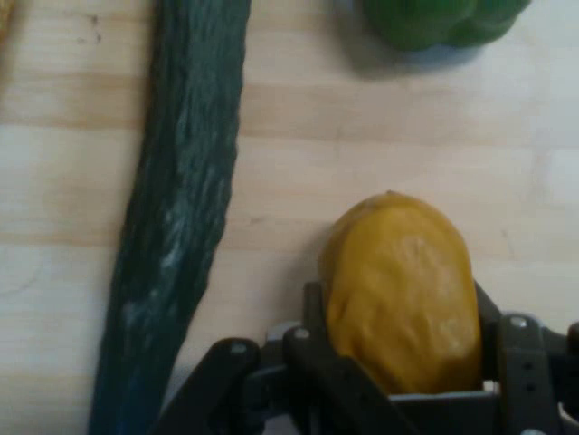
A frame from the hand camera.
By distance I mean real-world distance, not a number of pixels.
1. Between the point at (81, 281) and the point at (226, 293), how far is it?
5.8 cm
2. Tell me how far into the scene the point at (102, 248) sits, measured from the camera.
22.4 cm
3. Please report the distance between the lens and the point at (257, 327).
21.7 cm
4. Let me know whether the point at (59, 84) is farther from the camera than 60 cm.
No
